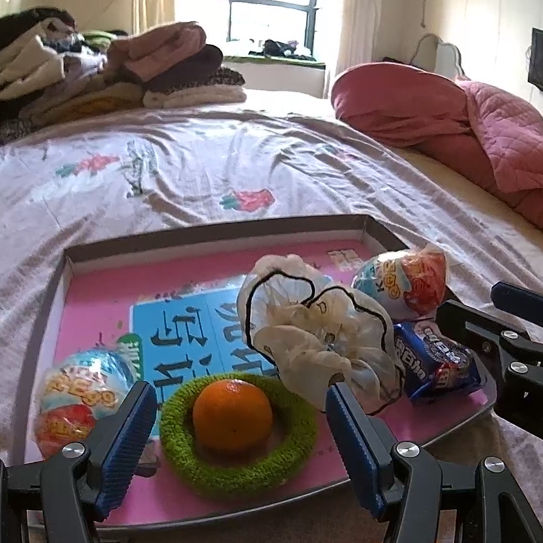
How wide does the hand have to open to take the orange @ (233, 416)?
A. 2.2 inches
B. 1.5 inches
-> B
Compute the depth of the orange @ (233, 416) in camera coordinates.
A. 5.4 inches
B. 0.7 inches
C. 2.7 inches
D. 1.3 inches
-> A
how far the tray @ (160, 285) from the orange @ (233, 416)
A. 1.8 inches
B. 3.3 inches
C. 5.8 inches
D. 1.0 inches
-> C
